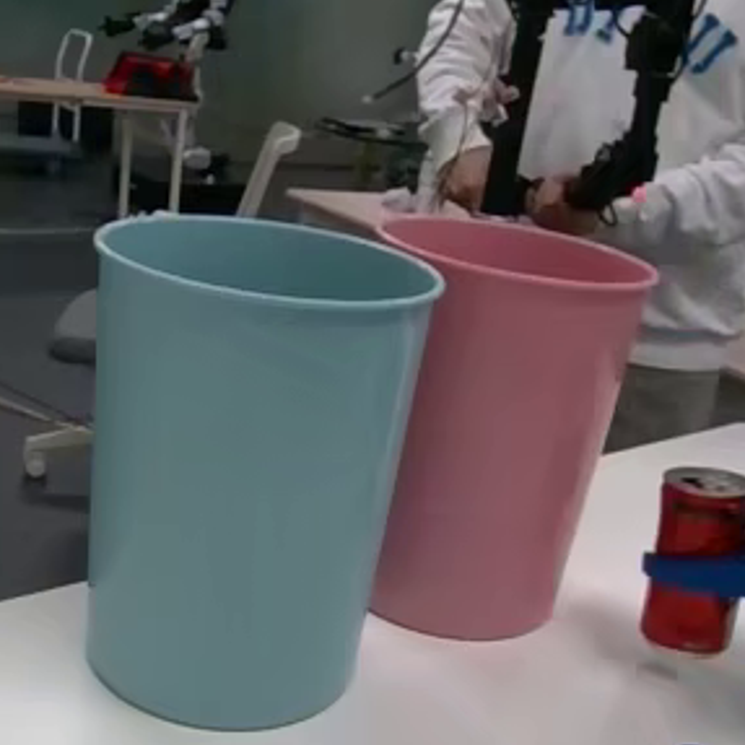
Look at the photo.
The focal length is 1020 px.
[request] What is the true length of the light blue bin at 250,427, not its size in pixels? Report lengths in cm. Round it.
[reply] 24 cm
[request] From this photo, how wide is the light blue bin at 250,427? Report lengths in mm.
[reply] 126 mm
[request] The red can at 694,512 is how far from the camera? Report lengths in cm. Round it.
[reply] 52 cm
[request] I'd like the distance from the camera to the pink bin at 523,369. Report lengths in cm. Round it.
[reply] 48 cm
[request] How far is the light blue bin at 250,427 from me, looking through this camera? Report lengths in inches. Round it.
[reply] 15 in
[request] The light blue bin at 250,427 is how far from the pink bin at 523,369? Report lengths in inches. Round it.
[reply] 6 in
